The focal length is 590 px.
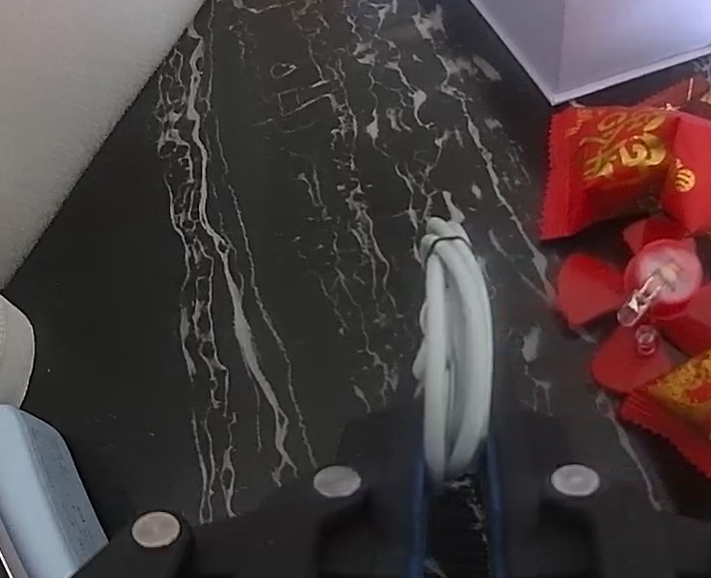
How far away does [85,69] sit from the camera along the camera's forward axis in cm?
21.9

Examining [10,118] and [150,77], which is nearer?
[10,118]

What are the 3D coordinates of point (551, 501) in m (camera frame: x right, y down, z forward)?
(0.026, 0.031, 0.076)

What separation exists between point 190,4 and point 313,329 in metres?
0.191

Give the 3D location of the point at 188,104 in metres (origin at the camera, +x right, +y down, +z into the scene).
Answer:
(-0.074, -0.076, 0.237)

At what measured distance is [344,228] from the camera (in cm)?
19.2

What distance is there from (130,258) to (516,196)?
0.452ft

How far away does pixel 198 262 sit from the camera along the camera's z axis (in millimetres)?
197

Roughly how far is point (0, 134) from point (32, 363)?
85 mm

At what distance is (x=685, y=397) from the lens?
0.122 m

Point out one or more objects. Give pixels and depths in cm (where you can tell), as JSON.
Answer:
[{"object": "small red toy", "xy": [657, 291], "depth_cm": 12.9}, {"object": "black marble table", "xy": [246, 186], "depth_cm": 20.8}, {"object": "coiled white cable", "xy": [458, 348]}]

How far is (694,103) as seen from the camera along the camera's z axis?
0.172m

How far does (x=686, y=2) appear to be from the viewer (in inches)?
6.60

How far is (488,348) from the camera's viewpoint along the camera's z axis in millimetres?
101

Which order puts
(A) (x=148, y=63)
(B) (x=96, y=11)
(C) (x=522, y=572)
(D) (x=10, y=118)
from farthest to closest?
1. (A) (x=148, y=63)
2. (B) (x=96, y=11)
3. (D) (x=10, y=118)
4. (C) (x=522, y=572)

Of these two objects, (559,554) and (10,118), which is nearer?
(559,554)

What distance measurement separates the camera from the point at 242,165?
0.214m

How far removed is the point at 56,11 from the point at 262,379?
0.549 feet
